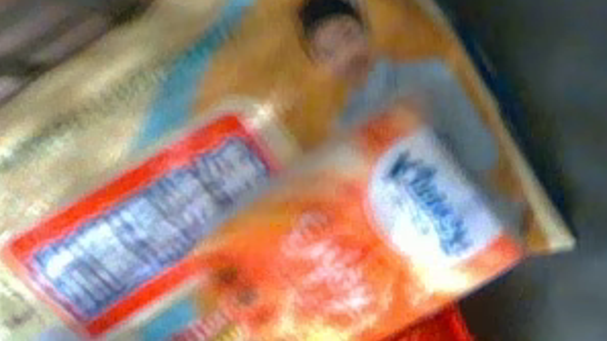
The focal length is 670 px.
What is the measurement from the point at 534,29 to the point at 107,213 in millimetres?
132

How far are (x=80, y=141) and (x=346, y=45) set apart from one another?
8.1 cm

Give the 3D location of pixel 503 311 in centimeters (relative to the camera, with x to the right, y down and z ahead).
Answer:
(6.1, 4.3, 20.0)

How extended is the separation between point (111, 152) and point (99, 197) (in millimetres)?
14

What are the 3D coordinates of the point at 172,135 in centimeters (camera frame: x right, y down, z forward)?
(-3.7, -1.0, 18.7)

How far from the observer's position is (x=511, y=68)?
188mm

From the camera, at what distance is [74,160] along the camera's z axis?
0.631 feet

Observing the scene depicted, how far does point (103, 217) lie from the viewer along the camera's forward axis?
0.193 m

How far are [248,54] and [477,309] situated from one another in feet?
0.336

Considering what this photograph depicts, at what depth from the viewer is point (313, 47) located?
0.180 m

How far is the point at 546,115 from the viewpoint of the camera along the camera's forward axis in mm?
188

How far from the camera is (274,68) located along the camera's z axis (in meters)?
0.181

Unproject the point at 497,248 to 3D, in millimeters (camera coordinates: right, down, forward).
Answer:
(49, 20, 168)

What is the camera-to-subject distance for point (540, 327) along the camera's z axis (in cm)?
19.9

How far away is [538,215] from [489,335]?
0.142 feet

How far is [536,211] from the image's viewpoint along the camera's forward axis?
184mm

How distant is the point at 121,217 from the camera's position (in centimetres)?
19.2
